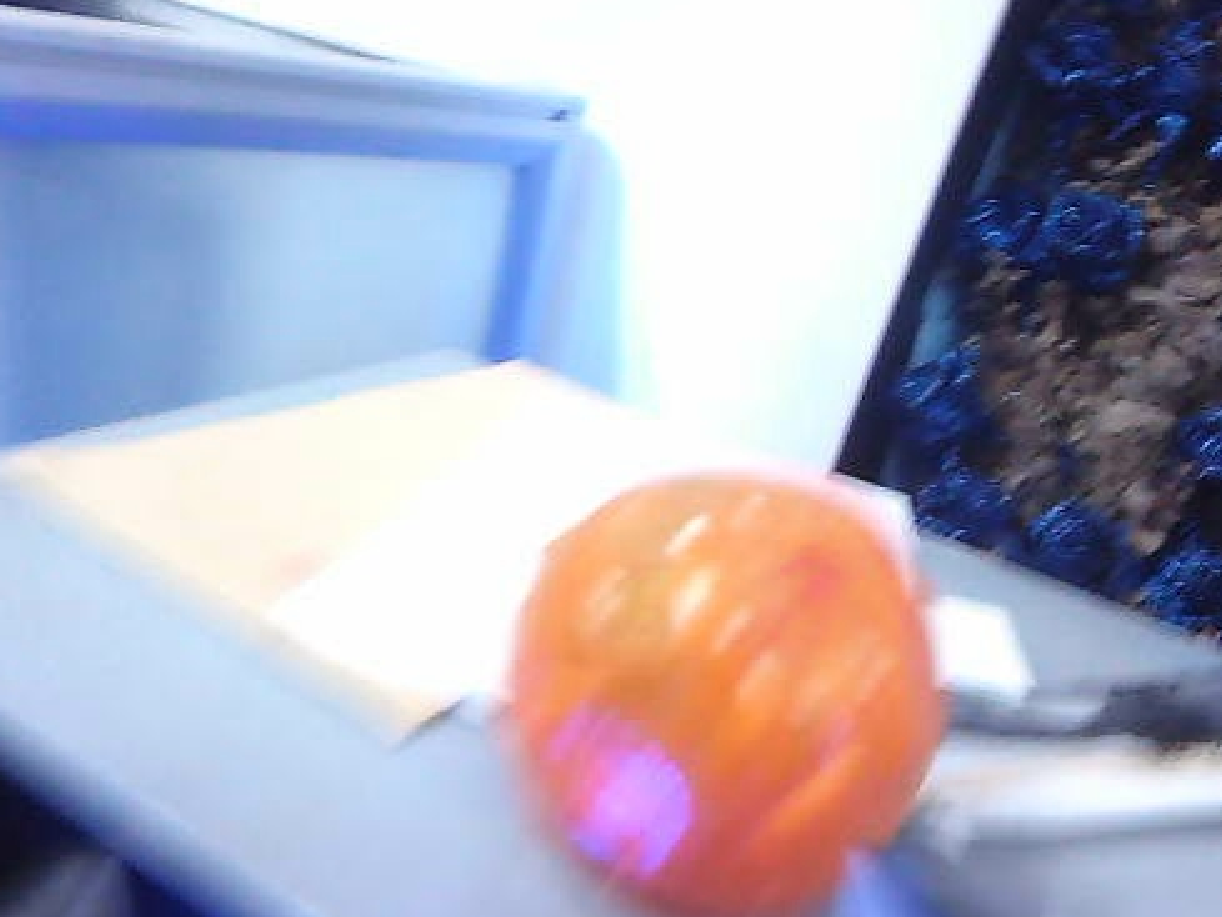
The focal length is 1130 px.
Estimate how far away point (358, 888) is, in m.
0.196
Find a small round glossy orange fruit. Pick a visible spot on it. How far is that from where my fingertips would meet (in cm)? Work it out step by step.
Where the fingertips would meet: at (487, 858), depth ≈ 9.6 cm
Small round glossy orange fruit: at (725, 705), depth ≈ 18.3 cm
Forward = object depth − fingertip depth = 18.3 − 9.6 = 8.7 cm
Right of the fingertips ≈ 3.0 cm
Down from the fingertips ≈ 0.9 cm
Distance = √(forward² + right² + down²) = √(8.7² + 3.0² + 0.9²) = 9.2 cm
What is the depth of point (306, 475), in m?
0.338
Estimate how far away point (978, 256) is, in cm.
57.6
